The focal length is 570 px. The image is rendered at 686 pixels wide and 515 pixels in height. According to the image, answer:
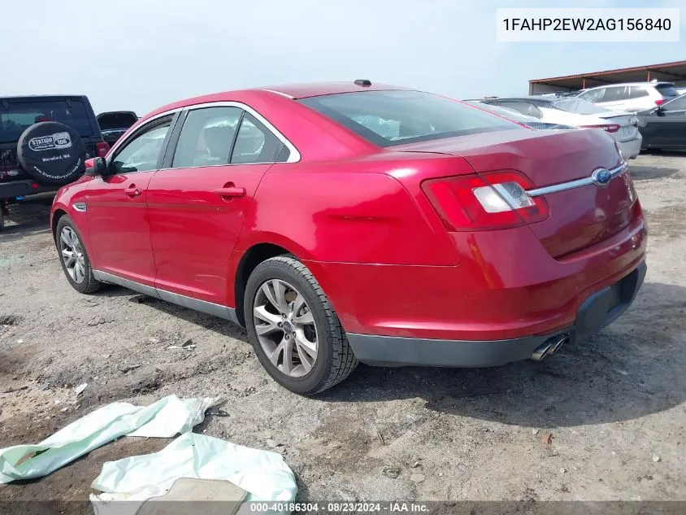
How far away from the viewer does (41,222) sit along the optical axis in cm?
949

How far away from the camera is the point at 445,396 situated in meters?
2.86

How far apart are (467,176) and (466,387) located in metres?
1.21

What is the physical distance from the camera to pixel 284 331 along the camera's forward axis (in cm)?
294

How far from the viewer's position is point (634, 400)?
8.74ft

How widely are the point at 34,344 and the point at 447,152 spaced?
3.26m

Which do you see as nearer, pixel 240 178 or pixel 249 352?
pixel 240 178

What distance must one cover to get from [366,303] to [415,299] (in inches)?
9.5

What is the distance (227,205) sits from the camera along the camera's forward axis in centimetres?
308

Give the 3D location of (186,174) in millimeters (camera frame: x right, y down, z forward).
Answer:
(-948, -503, 3442)

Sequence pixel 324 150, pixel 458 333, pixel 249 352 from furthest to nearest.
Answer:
pixel 249 352
pixel 324 150
pixel 458 333

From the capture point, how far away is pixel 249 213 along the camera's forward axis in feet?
9.64

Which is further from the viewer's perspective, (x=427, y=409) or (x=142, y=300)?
(x=142, y=300)

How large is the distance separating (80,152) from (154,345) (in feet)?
16.5

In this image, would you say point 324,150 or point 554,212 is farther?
point 324,150

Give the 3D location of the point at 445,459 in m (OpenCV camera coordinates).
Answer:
(0.43, 0.84, 2.37)

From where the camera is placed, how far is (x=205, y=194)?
322cm

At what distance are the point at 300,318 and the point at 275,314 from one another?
23cm

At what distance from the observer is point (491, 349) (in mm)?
2271

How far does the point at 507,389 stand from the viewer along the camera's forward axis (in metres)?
2.88

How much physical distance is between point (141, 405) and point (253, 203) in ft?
4.03

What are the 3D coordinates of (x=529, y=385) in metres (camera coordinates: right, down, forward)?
(0.95, 0.65, 2.89)

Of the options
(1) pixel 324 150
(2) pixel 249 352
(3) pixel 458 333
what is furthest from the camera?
(2) pixel 249 352
